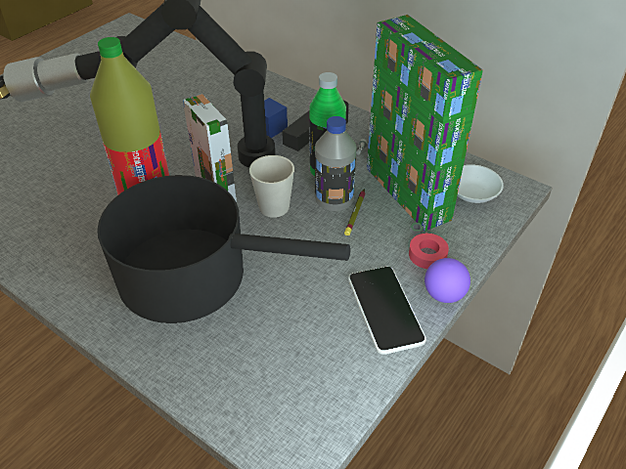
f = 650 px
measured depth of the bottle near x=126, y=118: 93.4 centimetres.
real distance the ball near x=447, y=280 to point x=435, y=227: 17.8 centimetres.
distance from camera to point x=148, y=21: 101.2 centimetres.
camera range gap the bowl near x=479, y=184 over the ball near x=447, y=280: 23.0 centimetres.
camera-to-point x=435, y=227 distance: 108.0 centimetres.
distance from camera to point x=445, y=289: 92.4 centimetres.
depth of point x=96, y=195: 113.8 centimetres.
